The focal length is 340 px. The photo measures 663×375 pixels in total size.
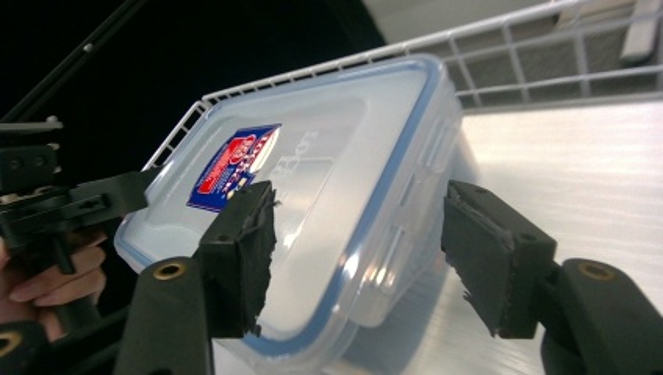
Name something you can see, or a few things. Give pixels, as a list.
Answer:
- basket (546, 58)

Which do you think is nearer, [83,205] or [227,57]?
[83,205]

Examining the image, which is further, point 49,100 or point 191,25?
point 191,25

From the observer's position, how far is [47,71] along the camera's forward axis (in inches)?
36.38

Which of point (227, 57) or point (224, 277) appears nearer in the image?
point (224, 277)

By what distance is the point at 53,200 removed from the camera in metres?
0.209

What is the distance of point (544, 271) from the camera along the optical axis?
0.237ft

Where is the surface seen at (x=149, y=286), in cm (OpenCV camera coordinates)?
(-3.6, 2.0, 6.6)

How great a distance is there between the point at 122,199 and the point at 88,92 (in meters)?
0.987

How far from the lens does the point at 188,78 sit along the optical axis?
1.163 m

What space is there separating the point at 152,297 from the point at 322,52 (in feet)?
4.715

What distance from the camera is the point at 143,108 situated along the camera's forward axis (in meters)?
1.073

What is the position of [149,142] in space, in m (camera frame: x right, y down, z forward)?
(-0.586, -0.143, 1.093)

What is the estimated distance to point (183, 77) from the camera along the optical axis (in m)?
1.152

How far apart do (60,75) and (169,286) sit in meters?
1.161

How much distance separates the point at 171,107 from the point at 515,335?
124.0 cm

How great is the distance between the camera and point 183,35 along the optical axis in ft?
3.741

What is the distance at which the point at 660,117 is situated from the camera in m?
0.152
